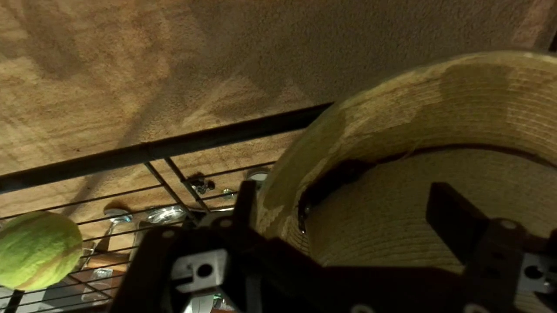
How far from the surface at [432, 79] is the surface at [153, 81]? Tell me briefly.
roughly 28.1 centimetres
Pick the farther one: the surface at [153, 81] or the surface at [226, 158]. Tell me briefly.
It's the surface at [226, 158].
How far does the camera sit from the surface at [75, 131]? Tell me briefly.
Its depth is about 39.8 centimetres.
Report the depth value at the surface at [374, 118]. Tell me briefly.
Estimated at 21.8 centimetres.
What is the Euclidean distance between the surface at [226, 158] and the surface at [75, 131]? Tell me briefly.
Around 19.1 centimetres.
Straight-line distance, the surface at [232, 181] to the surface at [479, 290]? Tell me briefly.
About 44.4 centimetres, straight-line.
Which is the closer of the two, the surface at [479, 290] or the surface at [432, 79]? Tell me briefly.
The nearer one is the surface at [479, 290].
